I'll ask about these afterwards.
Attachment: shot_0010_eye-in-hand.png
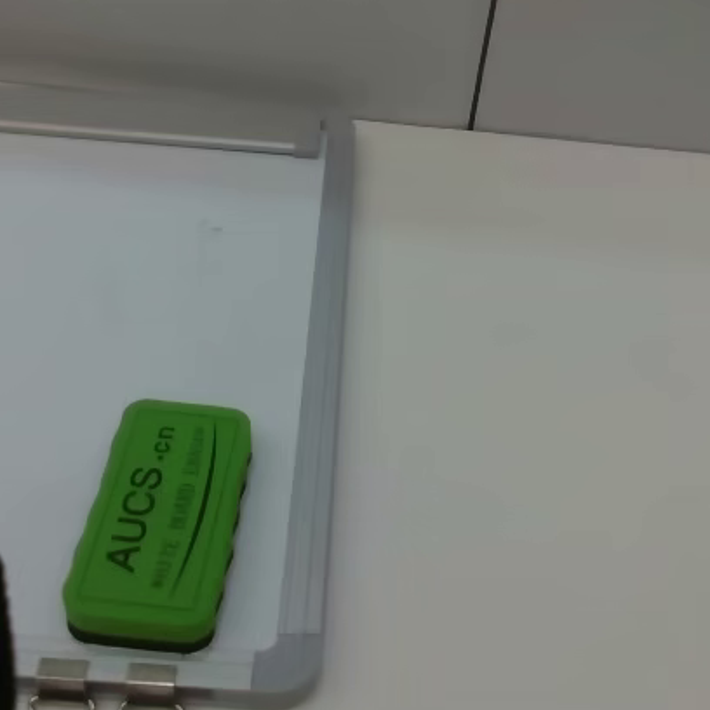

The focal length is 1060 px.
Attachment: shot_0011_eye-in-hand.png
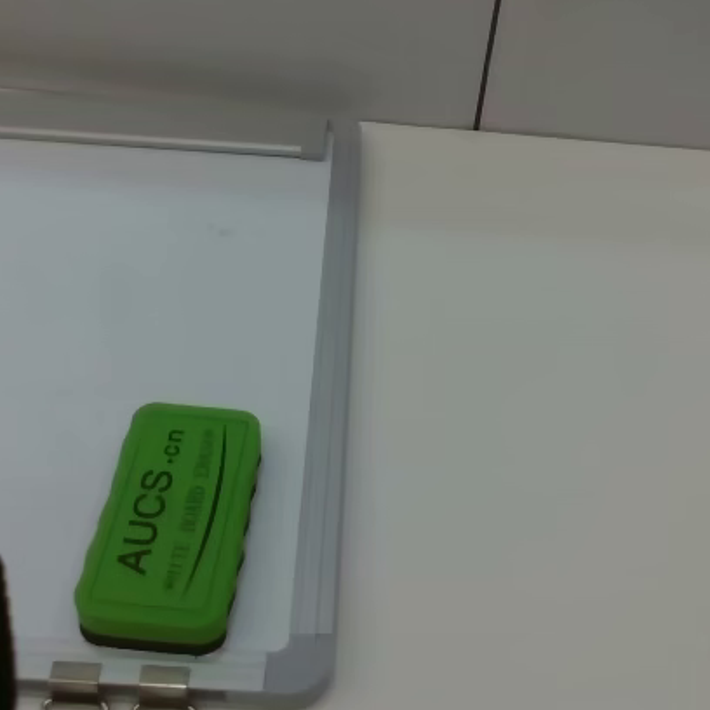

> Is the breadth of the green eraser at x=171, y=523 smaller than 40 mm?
nope
